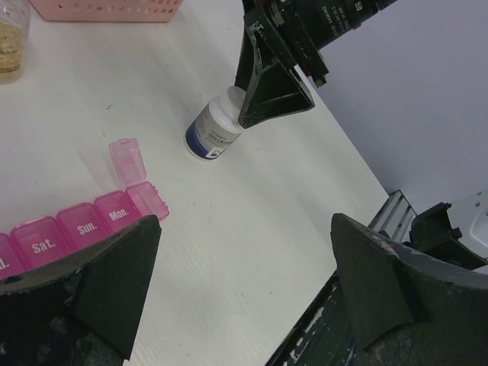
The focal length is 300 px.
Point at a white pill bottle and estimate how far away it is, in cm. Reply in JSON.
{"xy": [216, 129], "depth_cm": 31.9}
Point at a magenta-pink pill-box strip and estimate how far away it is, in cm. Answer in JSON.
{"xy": [36, 243], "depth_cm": 19.7}
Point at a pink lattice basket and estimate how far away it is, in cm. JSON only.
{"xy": [149, 11], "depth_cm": 40.2}
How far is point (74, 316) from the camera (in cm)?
7.6
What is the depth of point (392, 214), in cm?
61.9
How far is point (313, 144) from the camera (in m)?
0.556
